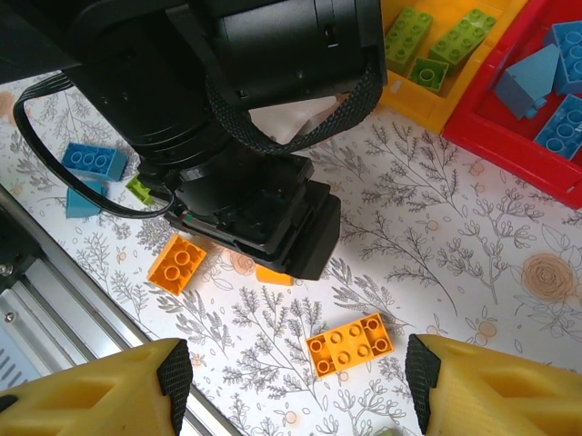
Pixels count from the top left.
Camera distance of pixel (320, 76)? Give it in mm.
116 mm
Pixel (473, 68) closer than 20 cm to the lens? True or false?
false
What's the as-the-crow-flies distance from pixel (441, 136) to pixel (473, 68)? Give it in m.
0.075 m
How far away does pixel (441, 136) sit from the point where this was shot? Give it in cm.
33.6 cm
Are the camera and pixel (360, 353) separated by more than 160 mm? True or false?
true
